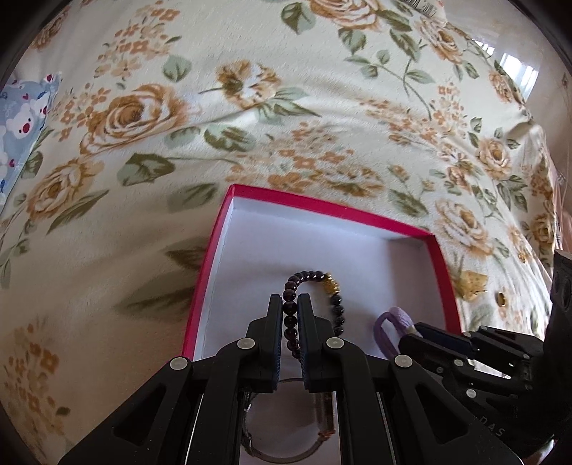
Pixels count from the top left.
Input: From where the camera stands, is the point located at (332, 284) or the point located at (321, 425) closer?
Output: the point located at (321, 425)
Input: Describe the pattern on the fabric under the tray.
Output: It has tan and brown flowers with green leaves on a cream background.
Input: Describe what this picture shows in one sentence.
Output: A black gripper reaches over a white tray with a dark pink rim holding a dark beaded bracelet, a purple band and other loops, all on floral fabric.
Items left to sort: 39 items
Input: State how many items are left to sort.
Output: 39 items
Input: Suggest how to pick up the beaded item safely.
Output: Grip it gently by a few beads and lift slowly so the strand isn't strained.
